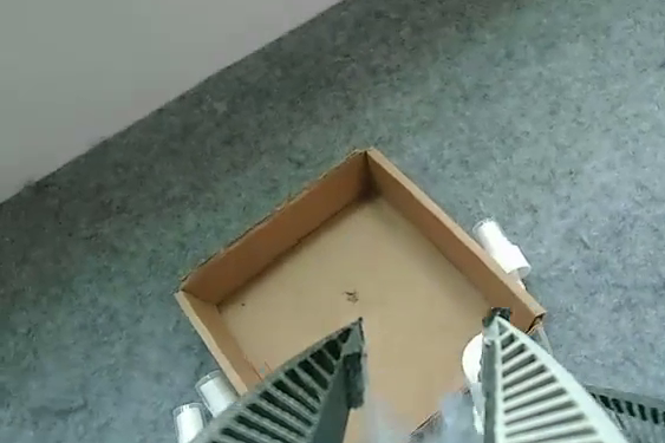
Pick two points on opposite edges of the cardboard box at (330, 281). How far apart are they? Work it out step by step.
True size ≈ 15.2 cm
Endpoints: (272, 215), (437, 403)
Size in pixels = √((437 - 272)² + (403 - 215)²) = 250 px
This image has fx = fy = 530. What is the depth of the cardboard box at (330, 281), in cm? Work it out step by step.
Depth = focal length × true size / size in pixels = 530 × 15.2 / 250 = 32.2 cm
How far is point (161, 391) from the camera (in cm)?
33.8
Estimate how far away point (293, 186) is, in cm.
38.5
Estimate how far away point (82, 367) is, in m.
0.352
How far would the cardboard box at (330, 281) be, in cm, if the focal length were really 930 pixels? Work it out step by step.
Depth = focal length × true size / size in pixels = 930 × 15.2 / 250 = 56.5 cm
